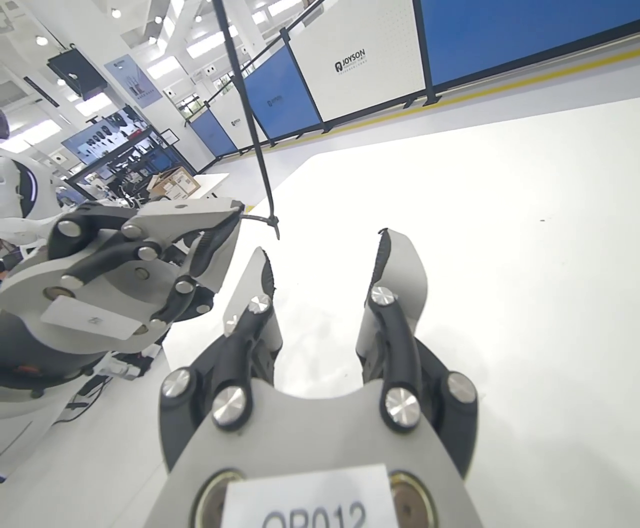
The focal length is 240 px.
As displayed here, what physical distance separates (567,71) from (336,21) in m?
1.748

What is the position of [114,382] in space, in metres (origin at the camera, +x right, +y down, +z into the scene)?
(-1.324, 0.829, 1.388)

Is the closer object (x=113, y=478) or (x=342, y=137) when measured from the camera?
(x=113, y=478)

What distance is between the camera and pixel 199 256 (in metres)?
0.143

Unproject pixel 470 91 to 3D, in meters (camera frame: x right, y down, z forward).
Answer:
(1.109, -1.217, 1.723)

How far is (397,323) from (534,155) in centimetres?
33.9

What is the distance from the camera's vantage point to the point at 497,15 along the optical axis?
1444 millimetres

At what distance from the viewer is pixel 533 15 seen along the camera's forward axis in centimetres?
135.8

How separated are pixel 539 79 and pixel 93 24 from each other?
5.671 meters

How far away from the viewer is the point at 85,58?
347.6cm

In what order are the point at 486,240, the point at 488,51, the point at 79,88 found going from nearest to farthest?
1. the point at 486,240
2. the point at 488,51
3. the point at 79,88

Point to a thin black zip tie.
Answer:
(252, 134)

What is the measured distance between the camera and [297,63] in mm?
2433

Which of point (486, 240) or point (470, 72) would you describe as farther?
point (470, 72)

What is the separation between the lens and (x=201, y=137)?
4526 mm

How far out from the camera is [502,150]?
0.310 metres

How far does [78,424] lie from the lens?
1.314 m

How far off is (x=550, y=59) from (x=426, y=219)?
216.2 centimetres
